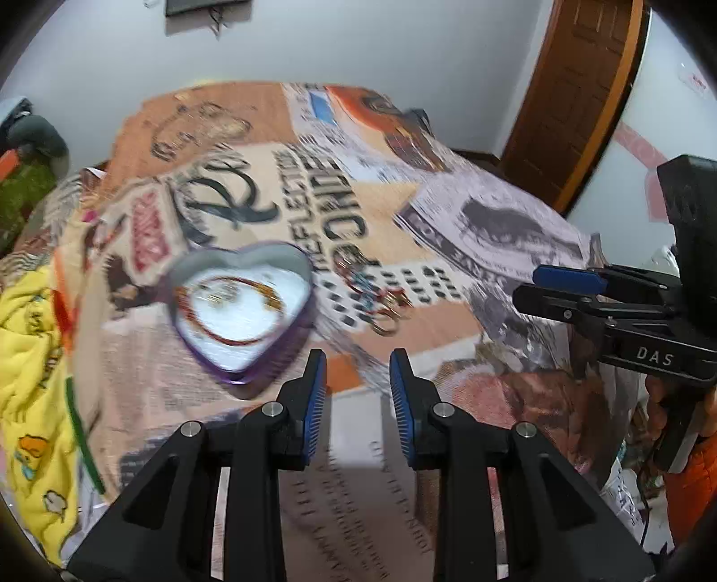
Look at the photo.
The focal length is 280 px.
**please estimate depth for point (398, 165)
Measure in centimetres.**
39.9 centimetres or so.

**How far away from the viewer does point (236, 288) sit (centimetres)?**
Somewhere near 16.7 centimetres.

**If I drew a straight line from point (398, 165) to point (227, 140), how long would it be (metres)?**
Close to 0.339 metres.

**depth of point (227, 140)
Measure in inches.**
Point (227, 140) sits about 17.4 inches away.

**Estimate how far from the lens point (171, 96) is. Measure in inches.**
It's about 17.5 inches away.

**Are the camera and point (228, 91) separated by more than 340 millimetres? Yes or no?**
Yes

